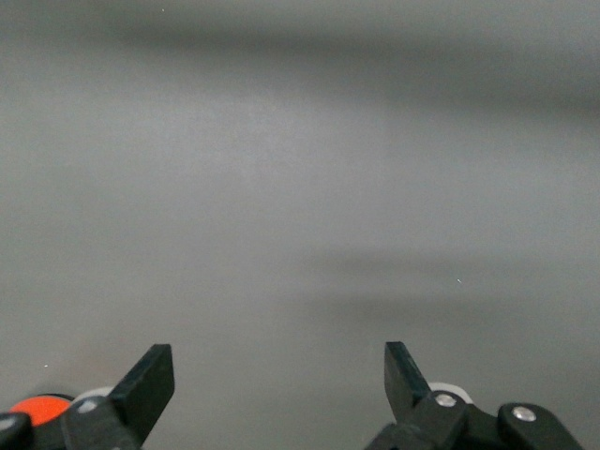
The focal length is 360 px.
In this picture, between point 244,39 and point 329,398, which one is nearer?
point 244,39

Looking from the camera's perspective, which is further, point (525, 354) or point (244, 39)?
point (525, 354)

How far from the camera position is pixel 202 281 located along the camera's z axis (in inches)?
23.68

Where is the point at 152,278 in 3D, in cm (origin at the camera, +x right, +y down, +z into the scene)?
(-25.1, 8.3, 60.3)

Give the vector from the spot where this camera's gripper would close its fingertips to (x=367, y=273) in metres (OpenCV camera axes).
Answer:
(0.115, 0.010, 0.427)

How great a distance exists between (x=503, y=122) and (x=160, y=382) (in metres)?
0.593

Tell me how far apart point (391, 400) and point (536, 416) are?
0.060 meters

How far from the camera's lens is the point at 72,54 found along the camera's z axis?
0.554 metres

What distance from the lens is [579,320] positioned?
59.2cm

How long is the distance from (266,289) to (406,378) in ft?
1.615

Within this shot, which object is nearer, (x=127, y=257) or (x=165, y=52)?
(x=165, y=52)

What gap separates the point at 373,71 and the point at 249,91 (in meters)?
0.190

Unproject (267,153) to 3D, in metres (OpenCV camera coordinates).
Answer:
(-0.055, -0.118, 0.569)

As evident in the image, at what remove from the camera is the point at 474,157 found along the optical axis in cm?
56.1

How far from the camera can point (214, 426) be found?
63.9 cm

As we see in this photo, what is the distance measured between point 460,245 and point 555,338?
0.751 ft

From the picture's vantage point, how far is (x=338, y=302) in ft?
1.969

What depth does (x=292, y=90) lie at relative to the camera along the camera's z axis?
0.554m

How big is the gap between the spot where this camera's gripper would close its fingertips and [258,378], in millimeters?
503

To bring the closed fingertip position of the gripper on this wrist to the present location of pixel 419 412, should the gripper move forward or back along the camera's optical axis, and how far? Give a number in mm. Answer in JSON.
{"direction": "back", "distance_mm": 62}

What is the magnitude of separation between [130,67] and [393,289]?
0.541 metres

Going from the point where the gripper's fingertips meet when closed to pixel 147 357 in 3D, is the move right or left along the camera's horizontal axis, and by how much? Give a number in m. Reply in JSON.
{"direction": "left", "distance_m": 0.050}

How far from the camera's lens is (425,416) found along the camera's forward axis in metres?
0.099

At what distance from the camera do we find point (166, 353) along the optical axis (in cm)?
14.8

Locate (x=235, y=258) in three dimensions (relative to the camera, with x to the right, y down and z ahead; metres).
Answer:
(-0.110, 0.048, 0.594)
